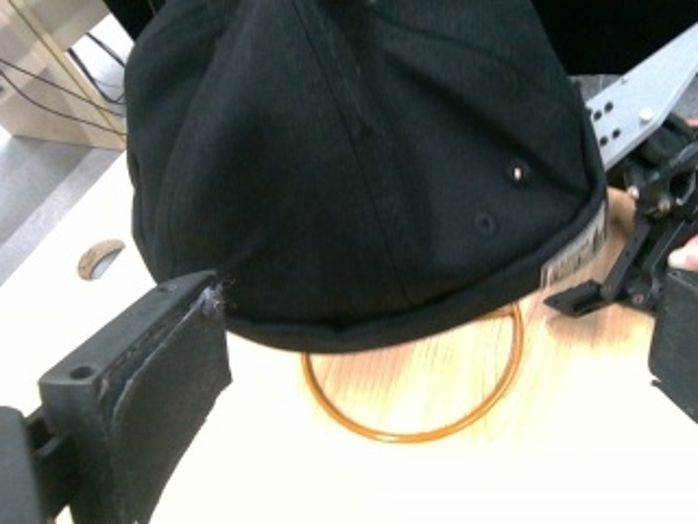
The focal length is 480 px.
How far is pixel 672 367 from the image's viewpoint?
0.276 ft

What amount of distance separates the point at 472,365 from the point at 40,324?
370mm

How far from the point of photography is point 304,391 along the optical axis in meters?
0.330

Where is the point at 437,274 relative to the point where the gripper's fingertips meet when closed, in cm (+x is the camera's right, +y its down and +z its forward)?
(0.9, -0.4, 3.5)

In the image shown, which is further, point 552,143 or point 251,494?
point 251,494

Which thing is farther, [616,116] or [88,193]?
[88,193]

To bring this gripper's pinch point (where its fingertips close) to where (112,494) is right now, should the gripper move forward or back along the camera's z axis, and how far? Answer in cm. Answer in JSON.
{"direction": "back", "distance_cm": 5.0}

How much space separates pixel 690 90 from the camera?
118.8 centimetres

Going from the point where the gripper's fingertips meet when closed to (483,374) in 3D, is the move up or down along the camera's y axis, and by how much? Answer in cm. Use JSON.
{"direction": "down", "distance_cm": 6.6}

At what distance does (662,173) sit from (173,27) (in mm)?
226

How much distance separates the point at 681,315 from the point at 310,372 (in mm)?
276

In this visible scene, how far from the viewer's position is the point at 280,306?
0.160 meters

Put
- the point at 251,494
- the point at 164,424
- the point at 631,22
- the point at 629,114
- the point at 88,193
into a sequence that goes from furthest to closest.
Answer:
the point at 631,22 → the point at 88,193 → the point at 251,494 → the point at 629,114 → the point at 164,424

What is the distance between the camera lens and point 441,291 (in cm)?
15.3

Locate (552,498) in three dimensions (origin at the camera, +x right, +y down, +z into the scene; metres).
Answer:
(0.115, 0.133, 0.256)

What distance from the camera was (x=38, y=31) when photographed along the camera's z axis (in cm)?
132.8

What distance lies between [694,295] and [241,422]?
303 millimetres

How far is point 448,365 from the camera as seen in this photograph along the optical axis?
31.4cm

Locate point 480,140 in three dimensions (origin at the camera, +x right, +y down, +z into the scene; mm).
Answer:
(43, -39, 151)

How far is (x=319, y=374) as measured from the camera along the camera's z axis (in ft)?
1.097

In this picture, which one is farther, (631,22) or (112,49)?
(112,49)

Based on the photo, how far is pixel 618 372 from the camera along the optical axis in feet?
0.931

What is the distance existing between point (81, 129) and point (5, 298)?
1.341m

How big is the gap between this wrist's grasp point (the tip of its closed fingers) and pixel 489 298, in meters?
0.054

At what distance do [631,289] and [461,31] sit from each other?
192 millimetres

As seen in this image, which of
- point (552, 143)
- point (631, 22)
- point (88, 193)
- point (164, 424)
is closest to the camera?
point (164, 424)

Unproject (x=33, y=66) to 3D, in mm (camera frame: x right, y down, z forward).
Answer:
(-847, -528, 1342)
